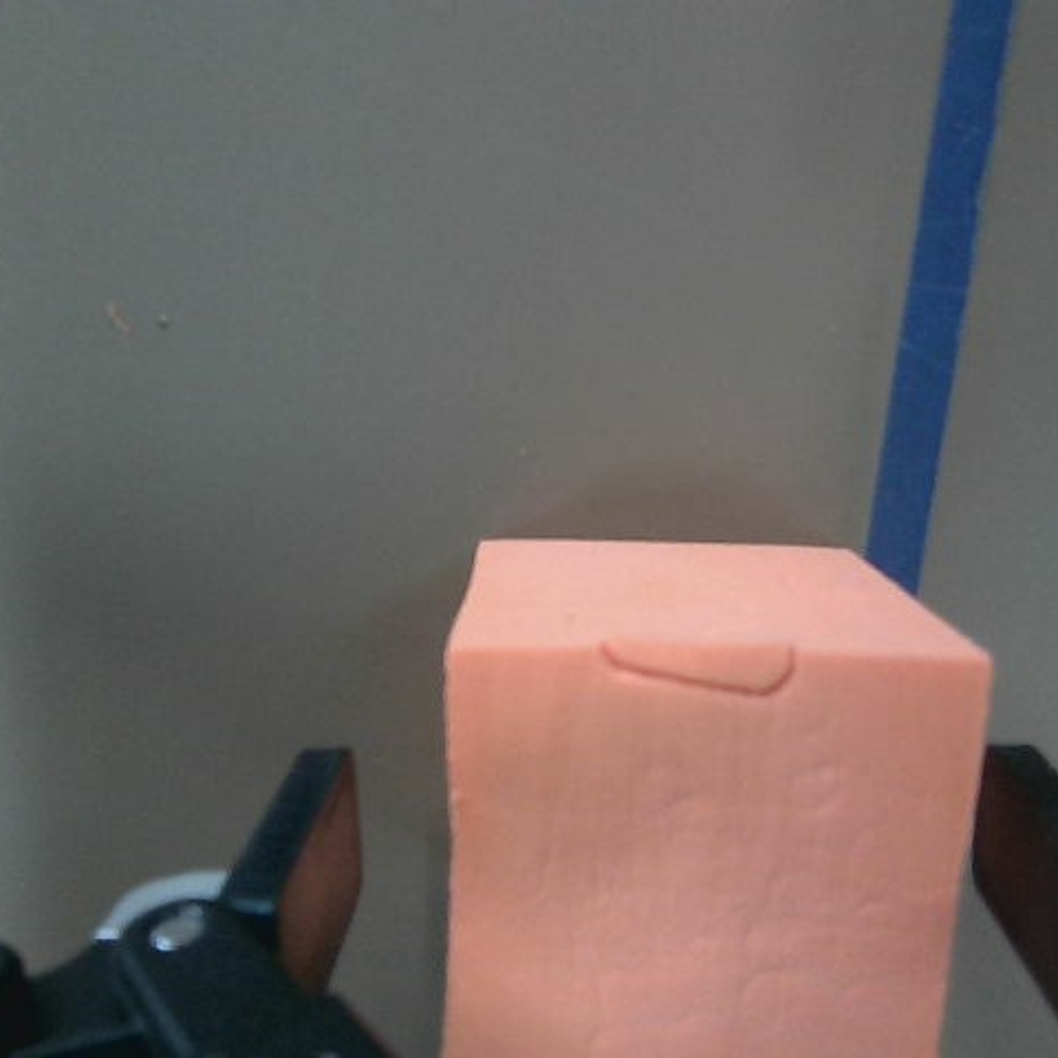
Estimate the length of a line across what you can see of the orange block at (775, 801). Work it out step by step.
Physical size ≈ 5.9 cm
Edge pixels: (451, 798), (973, 804)
Size in the image = √((973 - 451)² + (804 - 798)²) = 522 px
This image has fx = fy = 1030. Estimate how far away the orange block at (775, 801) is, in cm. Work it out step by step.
Distance from the camera = focal length × physical size / size in the image = 1030 × 5.9 / 522 = 11.6 cm
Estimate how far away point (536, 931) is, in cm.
11.9
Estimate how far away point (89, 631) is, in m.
0.172
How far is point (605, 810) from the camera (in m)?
0.116
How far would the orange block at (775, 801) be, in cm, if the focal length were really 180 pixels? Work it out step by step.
Distance from the camera = focal length × physical size / size in the image = 180 × 5.9 / 522 = 2.0 cm
